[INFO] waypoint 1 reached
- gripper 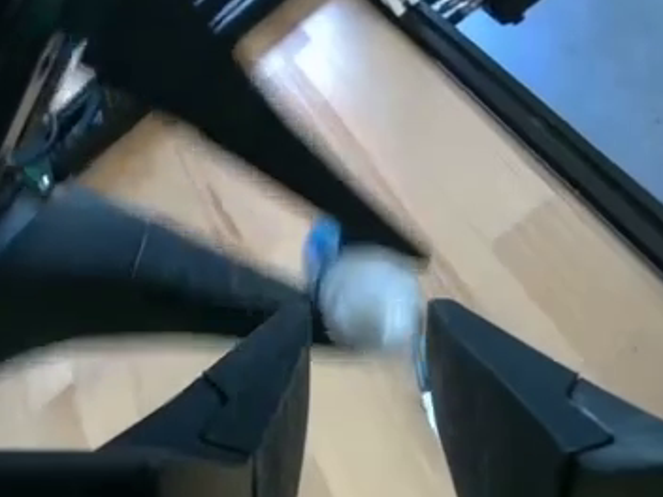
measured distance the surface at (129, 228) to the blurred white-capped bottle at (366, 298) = 51 mm.
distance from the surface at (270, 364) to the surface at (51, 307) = 42 mm.
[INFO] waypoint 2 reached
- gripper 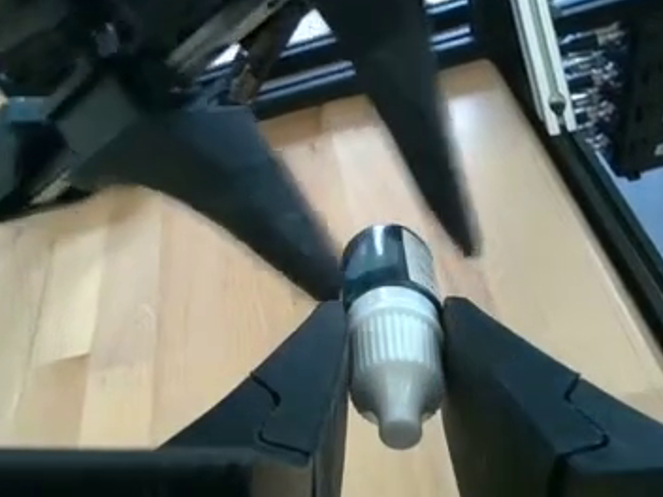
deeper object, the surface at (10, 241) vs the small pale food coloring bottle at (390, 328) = The surface at (10, 241).
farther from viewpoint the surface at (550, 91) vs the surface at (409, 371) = The surface at (550, 91).
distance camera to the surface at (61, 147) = 154 mm.
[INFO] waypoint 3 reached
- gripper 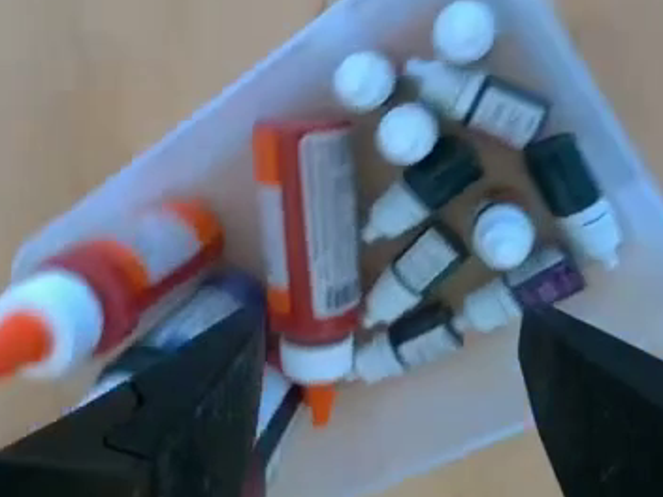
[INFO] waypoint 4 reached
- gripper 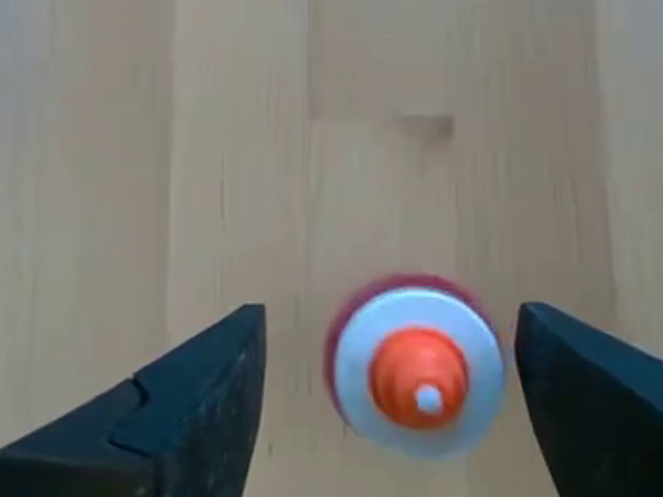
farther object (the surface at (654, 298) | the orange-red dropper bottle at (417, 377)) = The surface at (654, 298).
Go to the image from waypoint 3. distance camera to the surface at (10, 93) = 254 mm.
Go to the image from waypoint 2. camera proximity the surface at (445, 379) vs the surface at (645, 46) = The surface at (445, 379).
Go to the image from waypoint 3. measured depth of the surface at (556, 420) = 91 mm.
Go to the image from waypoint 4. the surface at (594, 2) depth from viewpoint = 193 mm.
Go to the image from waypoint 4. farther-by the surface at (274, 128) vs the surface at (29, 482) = 158 mm.
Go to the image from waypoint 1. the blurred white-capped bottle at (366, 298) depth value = 107 mm.
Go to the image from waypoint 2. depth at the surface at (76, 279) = 450 mm.
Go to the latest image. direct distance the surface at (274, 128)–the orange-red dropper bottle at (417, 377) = 119 mm.
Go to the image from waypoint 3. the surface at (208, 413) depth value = 75 mm.
